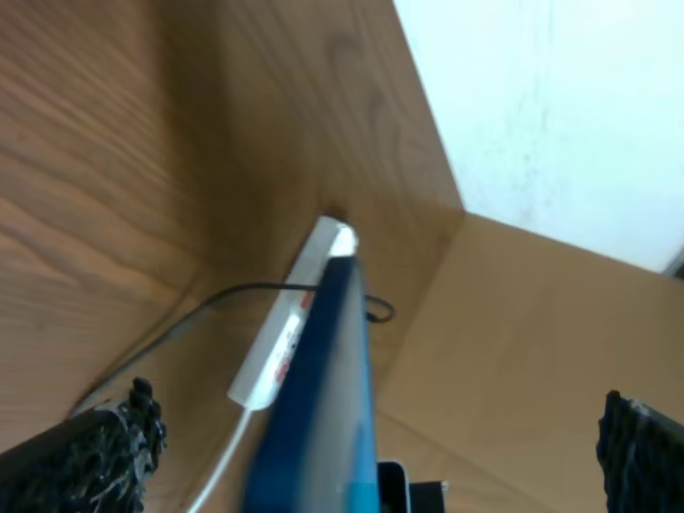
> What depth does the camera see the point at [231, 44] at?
Close to 322 millimetres.
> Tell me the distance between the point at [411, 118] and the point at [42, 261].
Roughly 435 millimetres in a straight line.
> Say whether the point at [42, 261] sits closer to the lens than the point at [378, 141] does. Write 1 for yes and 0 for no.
1
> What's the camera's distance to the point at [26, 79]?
Estimated at 235 millimetres.
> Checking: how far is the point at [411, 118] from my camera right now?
Maybe 578 millimetres.
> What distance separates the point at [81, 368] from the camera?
Around 320 millimetres.
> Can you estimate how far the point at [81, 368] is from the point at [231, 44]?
Around 238 millimetres, point to point.
